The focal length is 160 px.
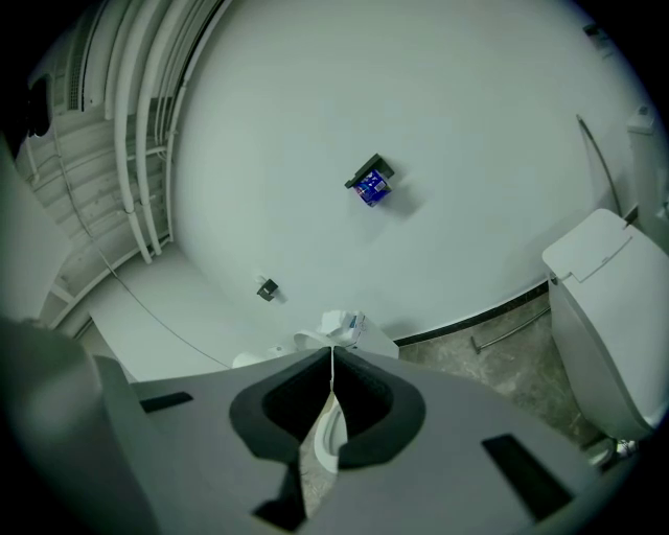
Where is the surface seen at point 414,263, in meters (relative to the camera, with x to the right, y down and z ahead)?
(0.401, -0.023, 0.735)

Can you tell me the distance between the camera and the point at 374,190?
0.508 metres

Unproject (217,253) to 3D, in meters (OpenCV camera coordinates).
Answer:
(-1.135, -0.148, 1.343)

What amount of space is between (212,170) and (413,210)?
1.280 m

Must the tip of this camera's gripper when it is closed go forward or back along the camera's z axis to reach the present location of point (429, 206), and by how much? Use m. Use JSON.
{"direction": "forward", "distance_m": 0.465}

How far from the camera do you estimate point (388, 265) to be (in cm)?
79.7

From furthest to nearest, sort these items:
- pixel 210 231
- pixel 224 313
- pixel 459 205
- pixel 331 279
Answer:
1. pixel 224 313
2. pixel 210 231
3. pixel 331 279
4. pixel 459 205

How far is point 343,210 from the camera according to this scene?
0.720 metres

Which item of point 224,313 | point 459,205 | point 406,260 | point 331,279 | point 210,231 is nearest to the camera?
point 459,205

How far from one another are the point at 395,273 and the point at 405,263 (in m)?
0.076

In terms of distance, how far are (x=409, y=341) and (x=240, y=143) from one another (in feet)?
5.593

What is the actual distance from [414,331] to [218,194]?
1707 mm

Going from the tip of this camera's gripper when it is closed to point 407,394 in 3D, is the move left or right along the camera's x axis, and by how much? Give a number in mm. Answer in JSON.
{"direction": "right", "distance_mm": 38}

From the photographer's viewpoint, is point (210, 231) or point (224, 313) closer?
point (210, 231)

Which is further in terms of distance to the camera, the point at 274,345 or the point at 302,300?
the point at 274,345

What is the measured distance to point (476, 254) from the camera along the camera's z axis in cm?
58.7

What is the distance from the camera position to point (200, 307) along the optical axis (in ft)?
5.255

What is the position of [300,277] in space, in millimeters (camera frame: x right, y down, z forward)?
(-232, 63, 1085)

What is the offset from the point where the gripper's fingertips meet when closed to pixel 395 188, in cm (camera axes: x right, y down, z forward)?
(26.1, -38.1, 47.7)

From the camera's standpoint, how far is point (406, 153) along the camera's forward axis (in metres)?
0.492

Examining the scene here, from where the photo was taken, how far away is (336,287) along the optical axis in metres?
1.018

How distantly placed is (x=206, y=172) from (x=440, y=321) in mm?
1916

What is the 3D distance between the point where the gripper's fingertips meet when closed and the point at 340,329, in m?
0.552

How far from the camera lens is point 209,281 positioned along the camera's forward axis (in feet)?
5.917

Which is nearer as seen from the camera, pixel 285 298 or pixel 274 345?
pixel 285 298

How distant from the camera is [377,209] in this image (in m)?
0.661

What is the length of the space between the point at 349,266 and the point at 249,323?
68.75 inches
